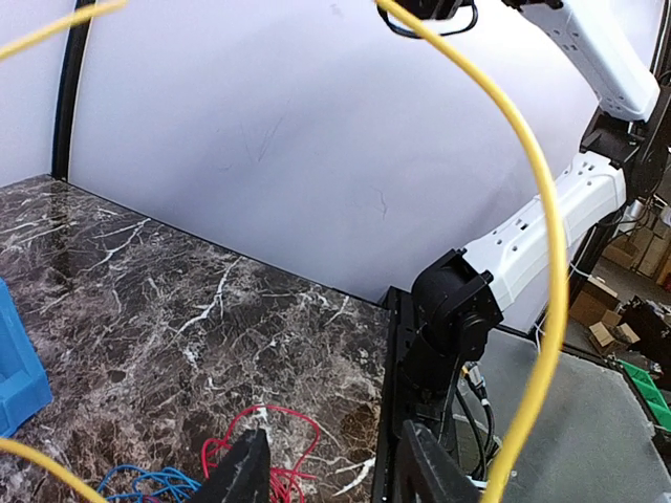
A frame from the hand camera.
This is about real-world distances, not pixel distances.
(1) how far the spot at [210, 178] from the spot at [78, 122]
Solution: That's roughly 13.8 inches.
(2) how far between the spot at [512, 144] and the spot at [118, 364]
Solution: Somewhere around 22.5 inches.
(3) Next: the spot at [118, 364] or the spot at [397, 46], which is closer to the camera?
Solution: The spot at [118, 364] is closer.
(4) Tell me the distance between the camera and the spot at [211, 167].
Solution: Estimated at 22.5 inches.
